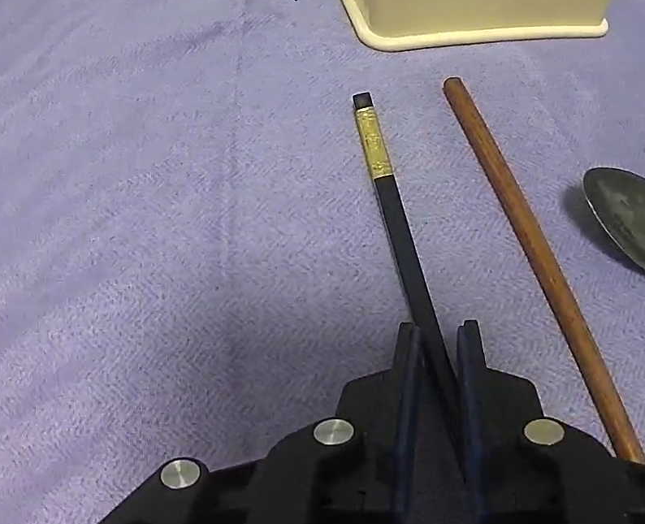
Given 30 cm, is the black chopstick at (393, 194) nearer the camera than that? Write 1 for yes and 0 for no.

1

Given 8.5 cm, is the purple tablecloth at (113, 153) nearer the camera than that? Write 1 for yes and 0 for no.

0

Given 7 cm, is the single brown chopstick at (525, 231) nearer the camera than that? Write 1 for yes and 0 for no.

0

Given 40 cm, is point (58, 134) nearer the camera than that? Write 1 for yes and 0 for no.

1

Given 21 cm, is point (97, 303) nearer the camera than that? Write 1 for yes and 0 for no.

1

Given 13 cm, is point (629, 163) nearer the camera than that? Write 1 for yes and 0 for no.

0

Compute the norm of the vector from the single brown chopstick at (525, 231) to the purple tablecloth at (113, 153).

about 14.6 cm

